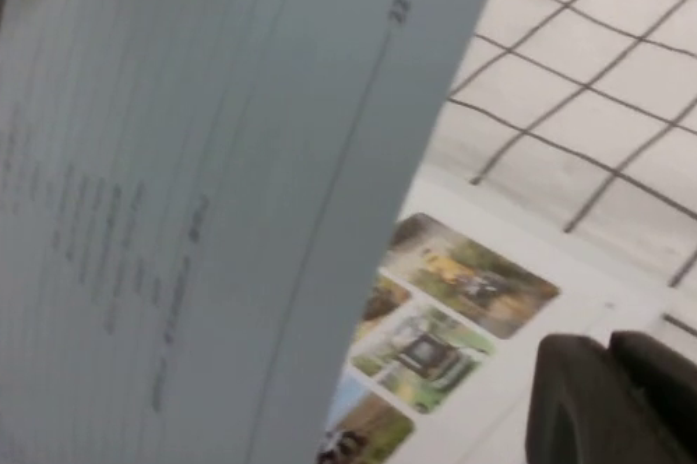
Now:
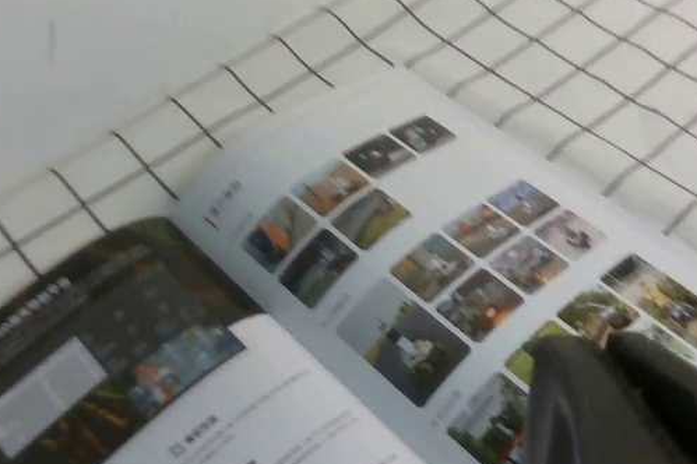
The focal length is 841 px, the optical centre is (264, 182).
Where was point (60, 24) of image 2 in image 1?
out of view
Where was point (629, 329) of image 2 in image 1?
[390, 317]
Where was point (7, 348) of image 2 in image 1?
out of view
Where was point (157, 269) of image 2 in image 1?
out of view
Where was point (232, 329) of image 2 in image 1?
out of view
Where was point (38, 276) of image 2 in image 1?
out of view
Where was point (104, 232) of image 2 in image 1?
out of view
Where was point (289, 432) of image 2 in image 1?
out of view
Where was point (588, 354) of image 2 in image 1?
on the gripper
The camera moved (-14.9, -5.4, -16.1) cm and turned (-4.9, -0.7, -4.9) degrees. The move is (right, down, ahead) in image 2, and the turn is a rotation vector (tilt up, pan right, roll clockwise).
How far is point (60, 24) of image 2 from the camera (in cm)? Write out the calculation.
In image 1: out of view, so can't triangulate
Depth by eye ≈ 51.3 cm
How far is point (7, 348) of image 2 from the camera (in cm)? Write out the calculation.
In image 1: out of view, so can't triangulate
Depth by eye ≈ 46.7 cm
